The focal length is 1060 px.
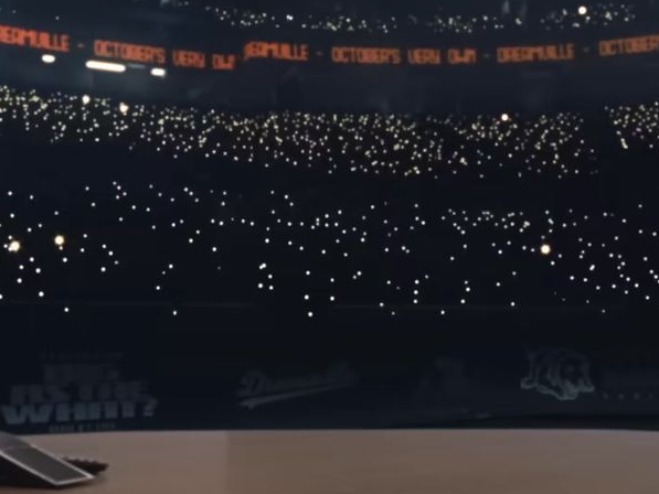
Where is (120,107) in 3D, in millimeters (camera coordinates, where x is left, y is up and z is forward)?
(2463, 1648, 12292)

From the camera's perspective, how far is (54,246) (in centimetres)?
903

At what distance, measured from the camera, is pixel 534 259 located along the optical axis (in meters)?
10.9

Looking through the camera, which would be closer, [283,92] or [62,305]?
[62,305]

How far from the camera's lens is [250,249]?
996 centimetres

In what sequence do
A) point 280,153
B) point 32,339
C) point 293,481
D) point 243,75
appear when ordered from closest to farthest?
1. point 293,481
2. point 32,339
3. point 280,153
4. point 243,75

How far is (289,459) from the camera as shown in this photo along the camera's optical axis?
0.92m

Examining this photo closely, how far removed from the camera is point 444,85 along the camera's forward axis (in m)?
16.2

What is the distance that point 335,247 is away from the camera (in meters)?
10.5

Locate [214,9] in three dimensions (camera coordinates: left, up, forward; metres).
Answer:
(1.66, 3.44, 15.08)

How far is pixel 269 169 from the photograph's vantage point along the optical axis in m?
11.4

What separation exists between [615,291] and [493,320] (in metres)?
1.73

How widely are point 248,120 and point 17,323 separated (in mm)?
6018

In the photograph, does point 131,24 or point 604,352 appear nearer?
point 604,352

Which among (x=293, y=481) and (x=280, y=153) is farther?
(x=280, y=153)

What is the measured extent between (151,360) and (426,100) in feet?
30.8

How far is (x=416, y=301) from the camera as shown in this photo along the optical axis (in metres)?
10.5

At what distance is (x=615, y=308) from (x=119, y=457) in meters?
9.10

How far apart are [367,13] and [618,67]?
387cm

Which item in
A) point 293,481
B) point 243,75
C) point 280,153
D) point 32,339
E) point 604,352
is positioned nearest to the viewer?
point 293,481

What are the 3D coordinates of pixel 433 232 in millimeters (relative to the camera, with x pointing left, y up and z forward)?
(-1059, 160, 10966)

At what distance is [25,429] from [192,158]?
4.88 m

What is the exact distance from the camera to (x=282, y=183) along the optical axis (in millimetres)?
11048
